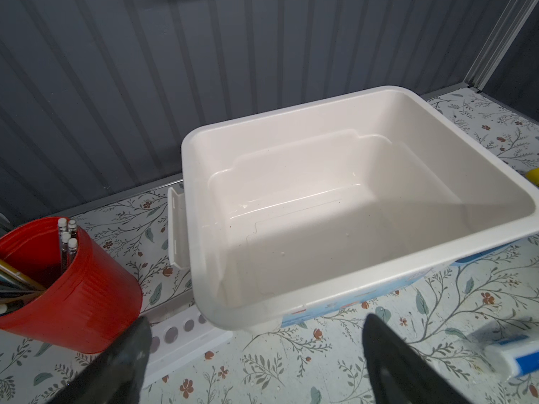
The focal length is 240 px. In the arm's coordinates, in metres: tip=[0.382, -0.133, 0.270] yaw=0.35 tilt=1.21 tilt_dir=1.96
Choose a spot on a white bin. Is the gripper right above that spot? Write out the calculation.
White bin: at (342, 193)
Where the gripper would land: (273, 393)
Offset right in the image ≈ 0.144 m
Offset up in the image ≈ 0.271 m
Image right, in the arm's axes = (cos(yaw), sin(yaw)) = (cos(0.35), sin(0.35)) = (0.939, 0.343)
Image up, in the arm's axes = (-sin(yaw), cos(yaw)) = (-0.343, 0.939)
Move = offset right × image right + offset up × image up = 0.144 × (0.939, 0.343) + 0.271 × (-0.343, 0.939) = (0.042, 0.304) m
New position = tip + move = (0.382, -0.133) + (0.042, 0.304) = (0.424, 0.171) m
Length of the move = √(0.042² + 0.304²) = 0.307 m
Lined up (within 0.02 m)? 0.307 ≥ 0.02, so no
